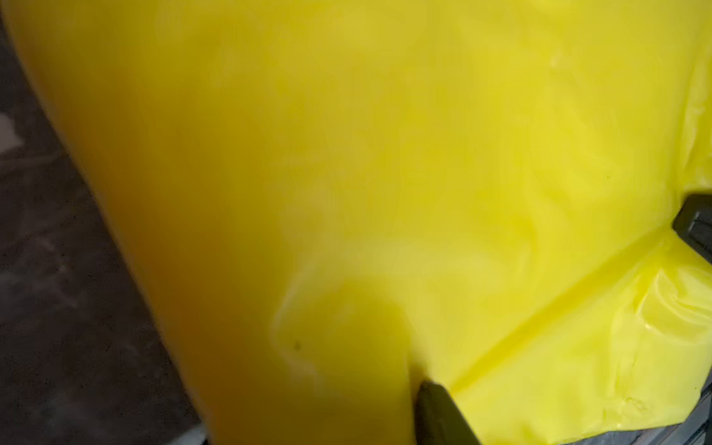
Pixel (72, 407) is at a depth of 0.090 m.
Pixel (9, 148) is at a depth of 0.069 m.
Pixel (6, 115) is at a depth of 0.067 m.
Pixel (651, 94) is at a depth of 0.137 m.
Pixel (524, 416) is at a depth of 0.152 m.
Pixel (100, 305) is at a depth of 0.086 m.
